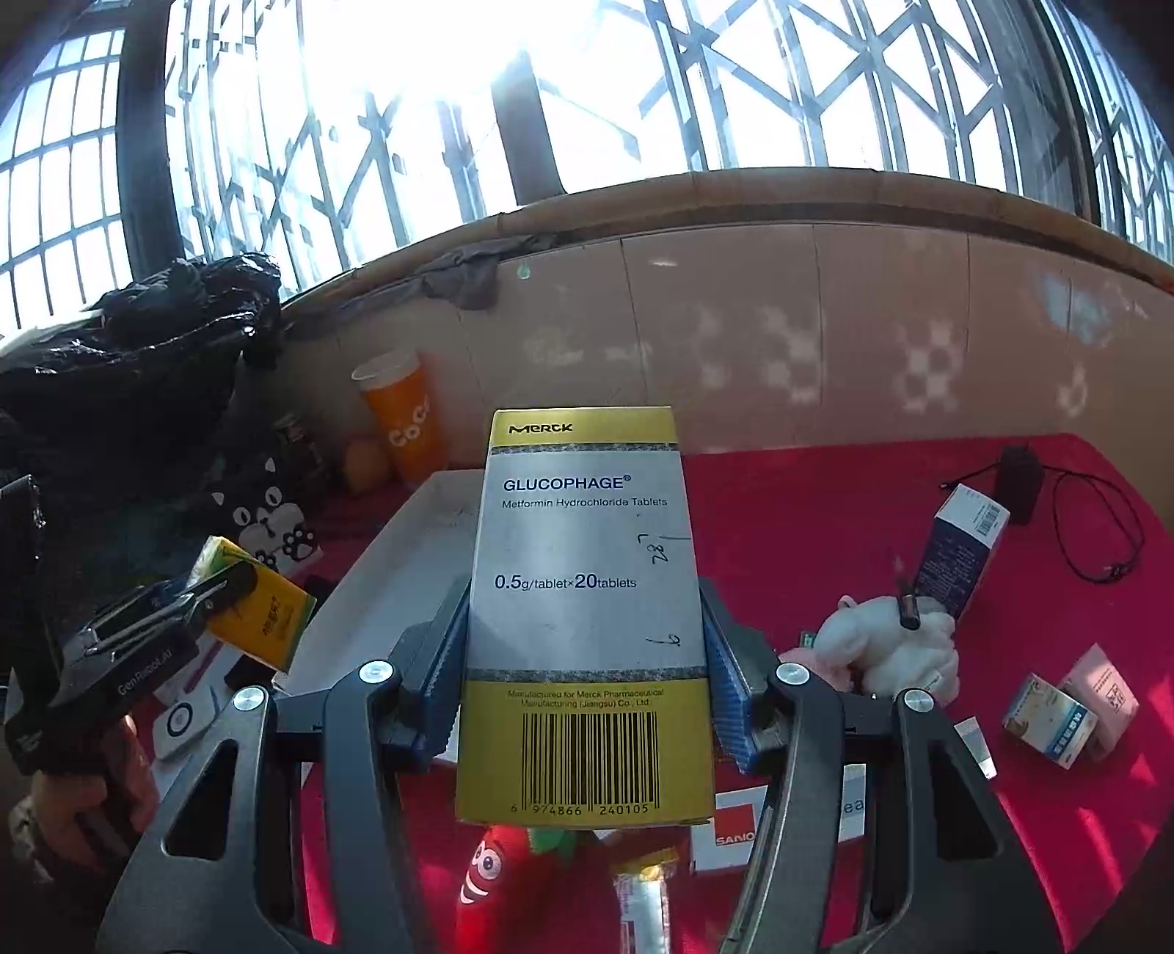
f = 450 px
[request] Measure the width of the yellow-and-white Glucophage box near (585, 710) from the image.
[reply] 5.3 cm
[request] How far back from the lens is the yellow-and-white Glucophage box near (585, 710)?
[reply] 8.6 cm
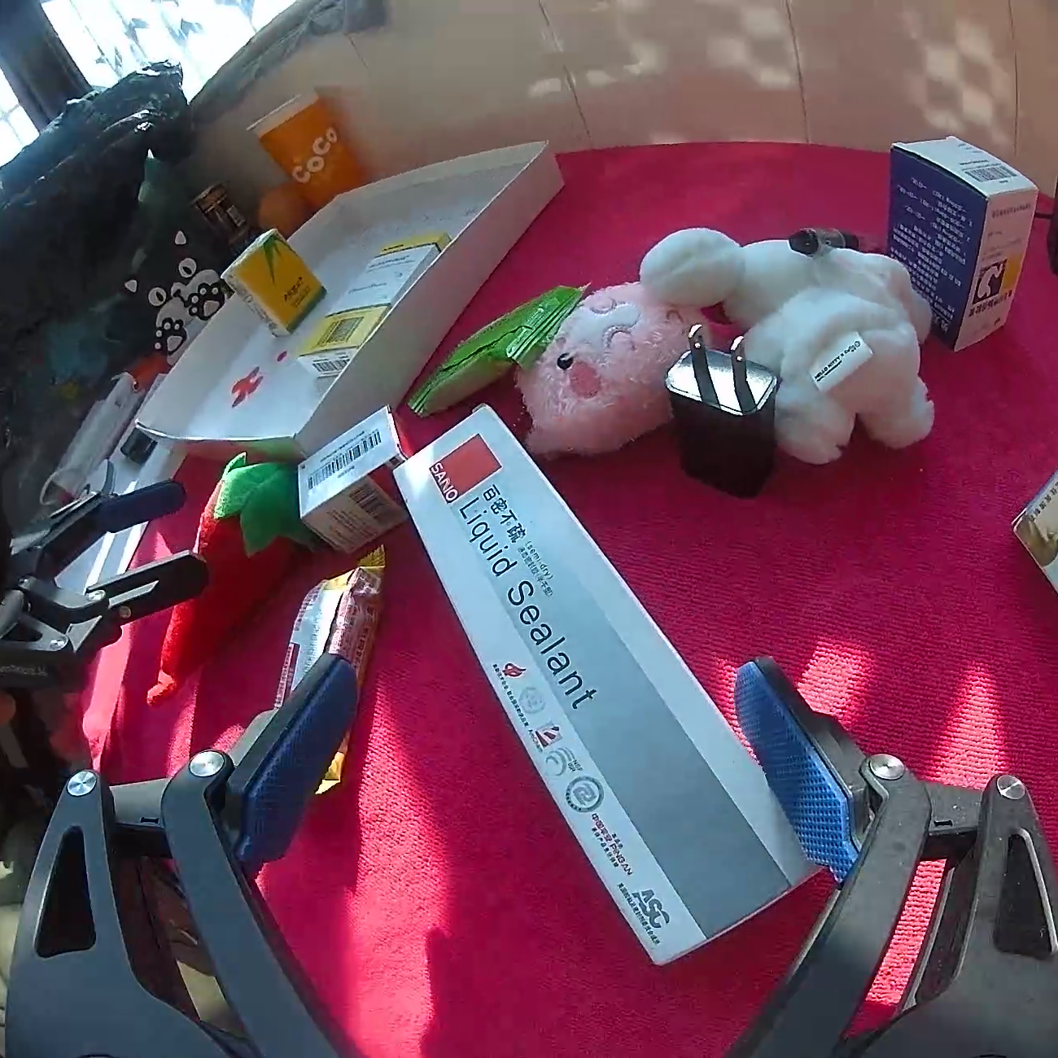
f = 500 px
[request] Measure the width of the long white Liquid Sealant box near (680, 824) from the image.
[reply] 4.2 cm
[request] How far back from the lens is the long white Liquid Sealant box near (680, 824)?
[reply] 8.9 cm
